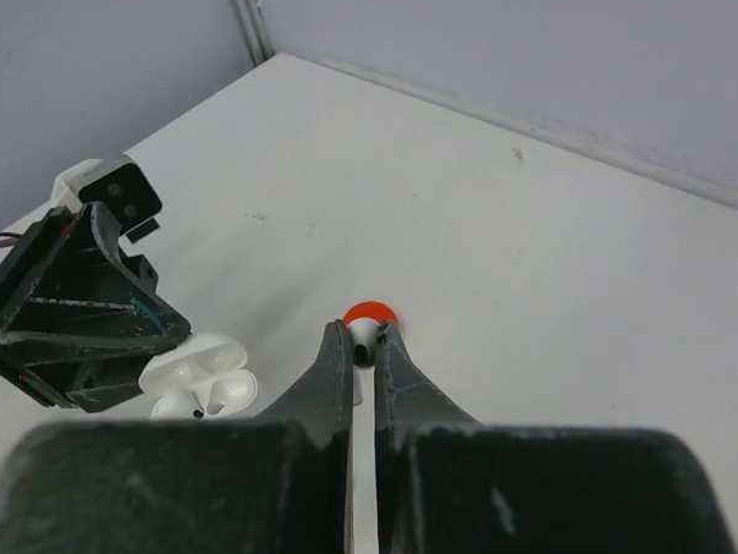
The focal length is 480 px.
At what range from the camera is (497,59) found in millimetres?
508

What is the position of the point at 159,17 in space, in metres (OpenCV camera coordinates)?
(-0.287, -0.356, 0.651)

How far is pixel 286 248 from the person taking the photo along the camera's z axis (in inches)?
19.35

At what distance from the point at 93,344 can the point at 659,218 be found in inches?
18.40

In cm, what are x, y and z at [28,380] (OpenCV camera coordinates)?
(-16.2, 5.0, 22.7)

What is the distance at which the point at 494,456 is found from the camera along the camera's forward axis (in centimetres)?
3.3

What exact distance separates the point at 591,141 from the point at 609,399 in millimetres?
283

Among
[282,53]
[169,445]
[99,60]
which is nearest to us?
[169,445]

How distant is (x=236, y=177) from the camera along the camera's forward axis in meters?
0.578

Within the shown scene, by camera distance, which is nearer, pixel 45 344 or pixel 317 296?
pixel 45 344

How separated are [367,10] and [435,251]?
13.19 inches

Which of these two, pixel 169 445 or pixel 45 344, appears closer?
pixel 169 445

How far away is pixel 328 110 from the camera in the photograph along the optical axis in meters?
0.636

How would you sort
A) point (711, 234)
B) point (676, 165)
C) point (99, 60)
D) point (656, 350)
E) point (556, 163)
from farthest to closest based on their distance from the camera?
point (99, 60), point (556, 163), point (676, 165), point (711, 234), point (656, 350)

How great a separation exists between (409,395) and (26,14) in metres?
0.691

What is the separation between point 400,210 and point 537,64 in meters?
0.204

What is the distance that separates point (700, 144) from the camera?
0.426m

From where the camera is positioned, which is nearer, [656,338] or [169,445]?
[169,445]

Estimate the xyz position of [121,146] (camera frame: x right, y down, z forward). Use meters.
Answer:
(-0.360, -0.190, 0.692)

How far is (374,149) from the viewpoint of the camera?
1.870ft

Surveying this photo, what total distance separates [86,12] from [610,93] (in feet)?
2.019

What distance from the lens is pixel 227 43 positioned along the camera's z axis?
74.0 cm

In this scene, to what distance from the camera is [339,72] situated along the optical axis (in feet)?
2.279
